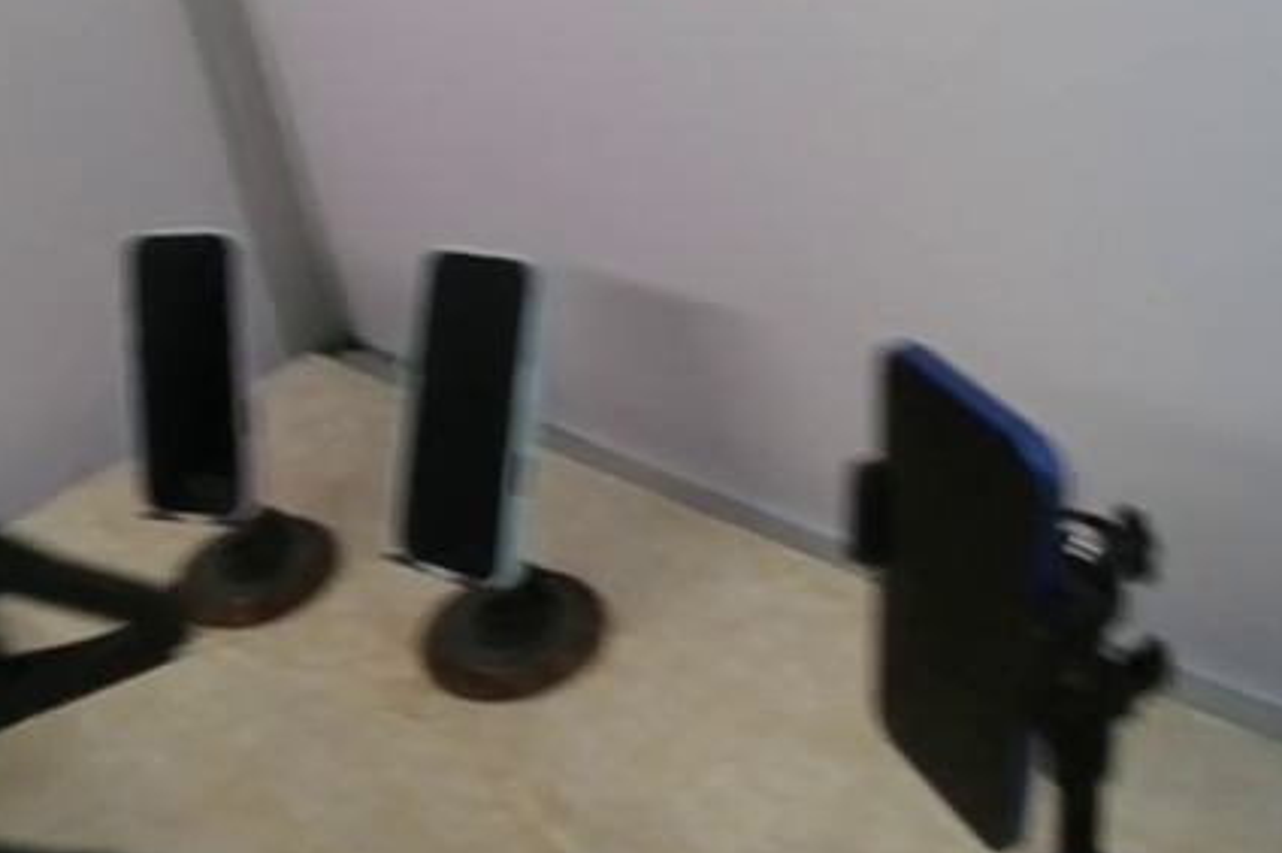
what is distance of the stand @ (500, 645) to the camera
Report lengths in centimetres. 73.3 cm.
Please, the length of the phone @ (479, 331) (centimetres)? 14.6 cm.
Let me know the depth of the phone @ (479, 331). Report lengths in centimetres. 69.4 cm.
